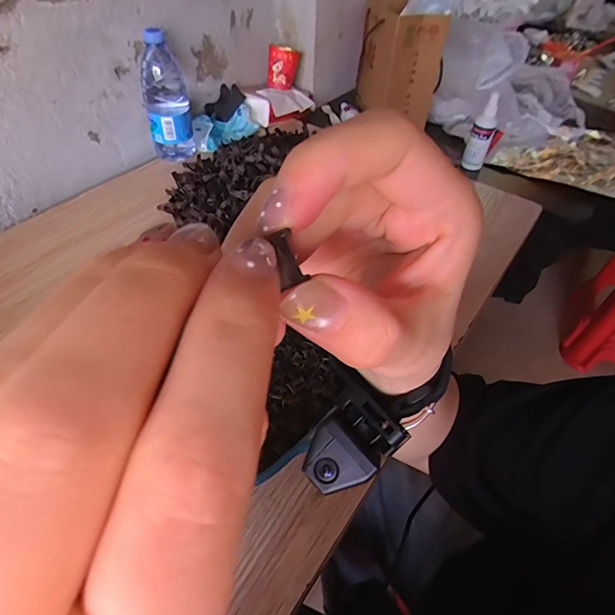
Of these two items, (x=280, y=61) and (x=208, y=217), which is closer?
(x=208, y=217)

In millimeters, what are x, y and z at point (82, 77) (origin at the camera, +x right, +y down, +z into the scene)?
(-330, -338, 619)

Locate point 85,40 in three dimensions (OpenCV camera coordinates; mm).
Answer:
(-317, -381, 602)

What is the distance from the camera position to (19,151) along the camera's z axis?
0.592m

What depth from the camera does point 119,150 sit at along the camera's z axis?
71.2 cm

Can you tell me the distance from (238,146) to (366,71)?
1.151ft

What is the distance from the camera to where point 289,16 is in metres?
0.860

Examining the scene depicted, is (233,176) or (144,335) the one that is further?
(233,176)

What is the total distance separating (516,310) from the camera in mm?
1543

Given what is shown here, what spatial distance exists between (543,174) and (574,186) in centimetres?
5.8

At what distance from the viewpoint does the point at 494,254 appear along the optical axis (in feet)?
2.056

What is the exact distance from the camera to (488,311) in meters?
1.431

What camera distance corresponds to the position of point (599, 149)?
870 mm

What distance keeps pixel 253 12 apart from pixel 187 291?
3.144ft

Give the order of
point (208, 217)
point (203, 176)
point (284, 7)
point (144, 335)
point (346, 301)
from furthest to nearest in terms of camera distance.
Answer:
point (284, 7) > point (203, 176) > point (208, 217) > point (346, 301) > point (144, 335)

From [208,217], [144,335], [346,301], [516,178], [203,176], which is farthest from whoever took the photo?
[516,178]

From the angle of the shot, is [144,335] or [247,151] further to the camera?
[247,151]

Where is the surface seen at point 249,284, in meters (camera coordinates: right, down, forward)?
(-0.009, -0.004, 0.069)

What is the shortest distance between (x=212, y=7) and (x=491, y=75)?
57.7cm

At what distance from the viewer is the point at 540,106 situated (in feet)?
3.122

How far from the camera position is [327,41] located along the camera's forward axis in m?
0.867

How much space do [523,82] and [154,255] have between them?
3.747 feet
